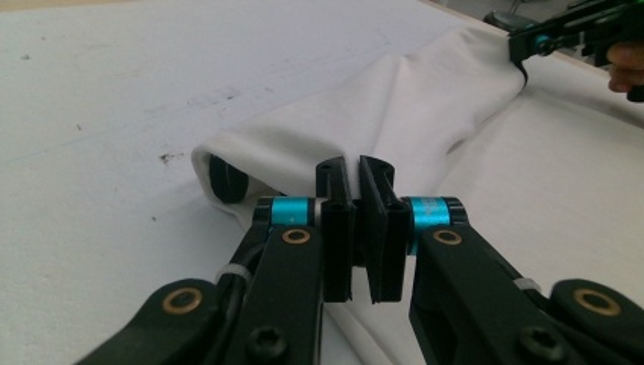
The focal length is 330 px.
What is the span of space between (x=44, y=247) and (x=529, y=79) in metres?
0.44

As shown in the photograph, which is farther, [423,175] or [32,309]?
[423,175]

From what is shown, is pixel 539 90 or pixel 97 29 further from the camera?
pixel 539 90

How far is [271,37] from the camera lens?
335 mm

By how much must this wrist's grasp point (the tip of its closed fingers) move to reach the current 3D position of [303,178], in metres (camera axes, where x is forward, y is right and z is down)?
(0.031, -0.018, -0.004)

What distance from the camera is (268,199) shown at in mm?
91

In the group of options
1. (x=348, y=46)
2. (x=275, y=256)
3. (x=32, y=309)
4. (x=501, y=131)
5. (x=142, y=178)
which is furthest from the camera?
(x=348, y=46)

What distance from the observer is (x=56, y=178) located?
166mm

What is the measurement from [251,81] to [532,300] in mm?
248

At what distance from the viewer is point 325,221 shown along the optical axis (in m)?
0.08

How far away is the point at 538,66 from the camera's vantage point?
16.05 inches

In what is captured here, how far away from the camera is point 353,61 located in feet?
1.06

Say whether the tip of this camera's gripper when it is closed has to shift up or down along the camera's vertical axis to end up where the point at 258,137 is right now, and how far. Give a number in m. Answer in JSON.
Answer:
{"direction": "up", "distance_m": 0.024}

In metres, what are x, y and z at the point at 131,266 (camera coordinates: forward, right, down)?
(0.139, -0.081, 0.036)

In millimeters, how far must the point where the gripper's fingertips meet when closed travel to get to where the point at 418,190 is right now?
92

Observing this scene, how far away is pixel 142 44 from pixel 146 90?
0.251 feet

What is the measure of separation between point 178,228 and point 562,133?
12.48 inches

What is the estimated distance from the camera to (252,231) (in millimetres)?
85

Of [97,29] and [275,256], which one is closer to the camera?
[275,256]

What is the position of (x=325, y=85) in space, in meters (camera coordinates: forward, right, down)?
(0.279, 0.003, -0.082)

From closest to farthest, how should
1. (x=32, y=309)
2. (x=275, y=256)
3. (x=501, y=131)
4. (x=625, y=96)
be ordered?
(x=275, y=256) → (x=32, y=309) → (x=501, y=131) → (x=625, y=96)

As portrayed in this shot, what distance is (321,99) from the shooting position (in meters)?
0.19

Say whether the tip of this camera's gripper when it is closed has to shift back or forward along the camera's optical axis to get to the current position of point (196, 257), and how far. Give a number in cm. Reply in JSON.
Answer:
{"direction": "forward", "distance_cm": 3.5}

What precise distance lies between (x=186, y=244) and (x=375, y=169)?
9.7 cm

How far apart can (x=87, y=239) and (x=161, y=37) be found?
22.2 centimetres

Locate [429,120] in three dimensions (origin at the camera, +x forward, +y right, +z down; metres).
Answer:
(0.234, 0.076, -0.044)

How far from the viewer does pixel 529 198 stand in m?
0.21
